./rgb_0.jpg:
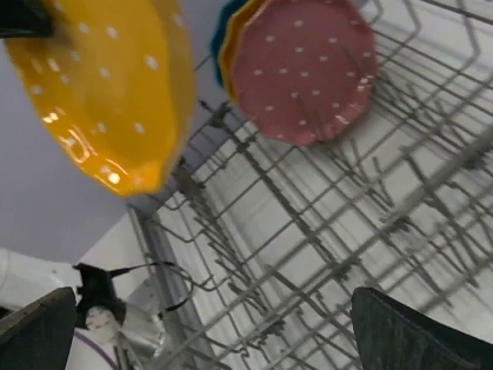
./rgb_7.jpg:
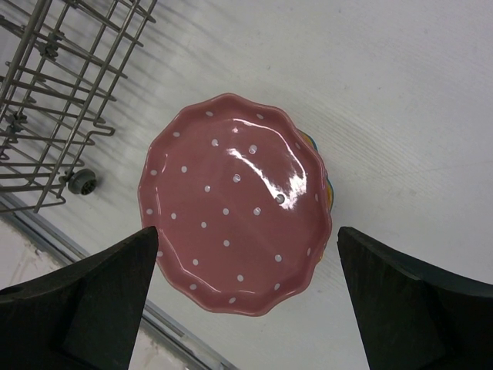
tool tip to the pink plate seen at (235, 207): 11.8 centimeters
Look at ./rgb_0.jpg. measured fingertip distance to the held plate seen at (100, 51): 17.4 centimeters
